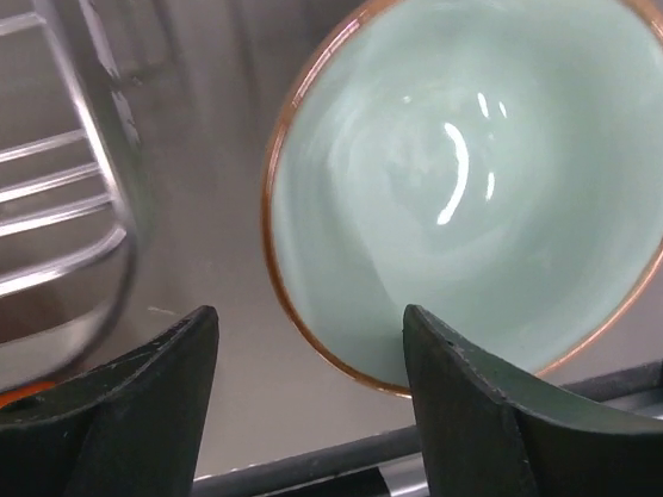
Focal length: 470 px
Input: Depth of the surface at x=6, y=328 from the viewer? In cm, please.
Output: approximately 17.2 cm
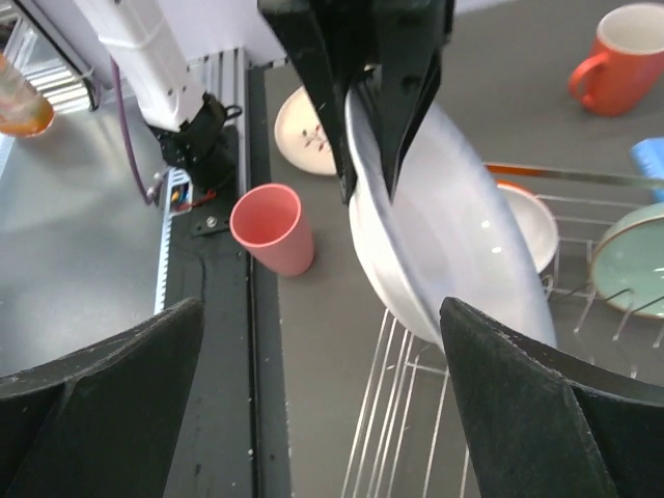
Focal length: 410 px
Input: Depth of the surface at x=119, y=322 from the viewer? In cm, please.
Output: approximately 53.1 cm
